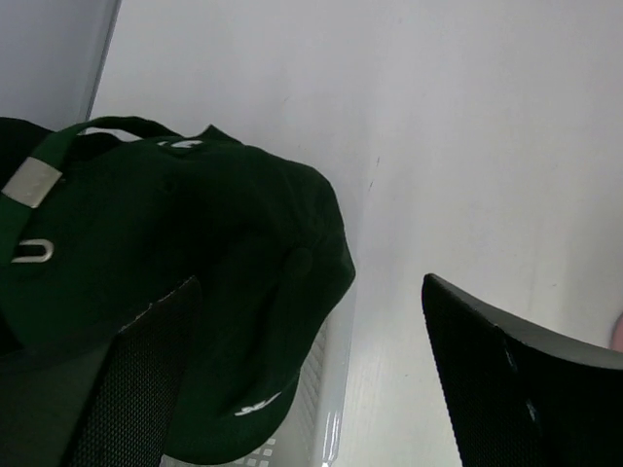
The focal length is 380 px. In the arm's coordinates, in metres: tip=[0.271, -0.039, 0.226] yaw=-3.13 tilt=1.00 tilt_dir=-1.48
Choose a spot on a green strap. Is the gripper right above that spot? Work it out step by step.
Green strap: pixel (53, 151)
Spot straight below the gripper: (319, 281)
Offset right in the picture ≈ -0.124 m
Offset up in the picture ≈ 0.061 m
Picture right, in the arm's axes = (cos(yaw), sin(yaw)) = (cos(-3.13), sin(-3.13)) = (-1.000, -0.012)
Picture up, in the arm's axes = (-sin(yaw), cos(yaw)) = (0.012, -1.000)
Move = offset right × picture right + offset up × picture up = -0.124 × (-1.000, -0.012) + 0.061 × (0.012, -1.000) = (0.125, -0.060) m
Target = tip + move = (0.271, -0.039) + (0.125, -0.060) = (0.396, -0.099) m
Length of the move = √(0.125² + (-0.060)²) = 0.139 m
Lined up (within 0.02 m)? 0.139 ≥ 0.02, so no
